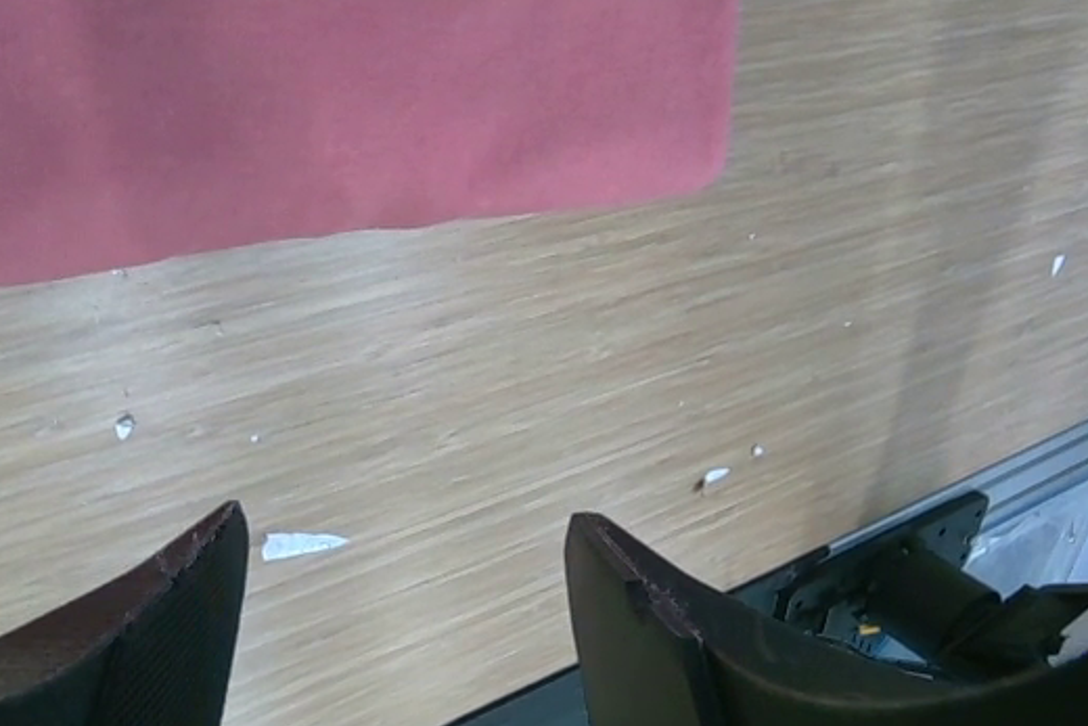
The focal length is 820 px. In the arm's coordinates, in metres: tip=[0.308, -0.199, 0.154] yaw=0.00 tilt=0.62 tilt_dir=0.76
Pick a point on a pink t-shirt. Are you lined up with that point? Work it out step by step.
Pink t-shirt: pixel (304, 82)
Where the gripper would land if lowered vertically: (210, 301)
Error right in the picture ≈ 0.031 m
Error up in the picture ≈ 0.064 m
Picture right, in the arm's axes = (cos(yaw), sin(yaw)) = (cos(0.00), sin(0.00)) = (1.000, 0.000)
Picture up, in the arm's axes = (-sin(yaw), cos(yaw)) = (0.000, 1.000)
Move = error right × picture right + error up × picture up = 0.031 × (1.000, 0.000) + 0.064 × (0.000, 1.000) = (0.031, 0.064) m
Target = tip + move = (0.308, -0.199) + (0.031, 0.064) = (0.339, -0.135) m
Distance to move = √(0.031² + 0.064²) = 0.071 m
Lined up (within 0.02 m)? 0.071 ≥ 0.02, so no
